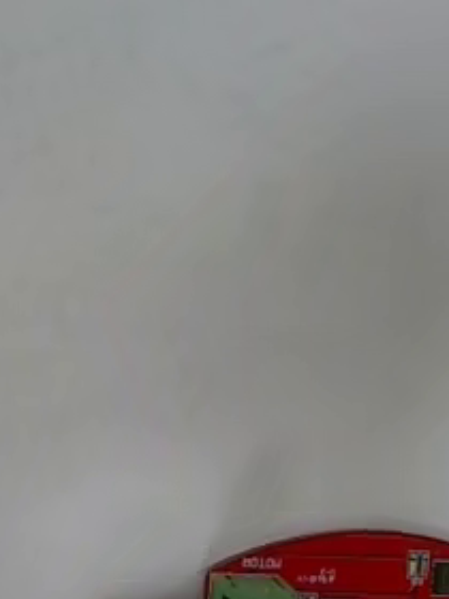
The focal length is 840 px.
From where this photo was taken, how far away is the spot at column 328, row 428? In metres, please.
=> roughly 0.124 metres
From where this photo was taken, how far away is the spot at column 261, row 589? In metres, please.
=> roughly 0.113 metres
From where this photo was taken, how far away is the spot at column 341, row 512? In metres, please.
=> roughly 0.126 metres
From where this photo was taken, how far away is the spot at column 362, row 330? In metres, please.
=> roughly 0.124 metres
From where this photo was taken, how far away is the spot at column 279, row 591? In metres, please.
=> roughly 0.111 metres
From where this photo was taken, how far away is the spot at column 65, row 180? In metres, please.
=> roughly 0.112 metres
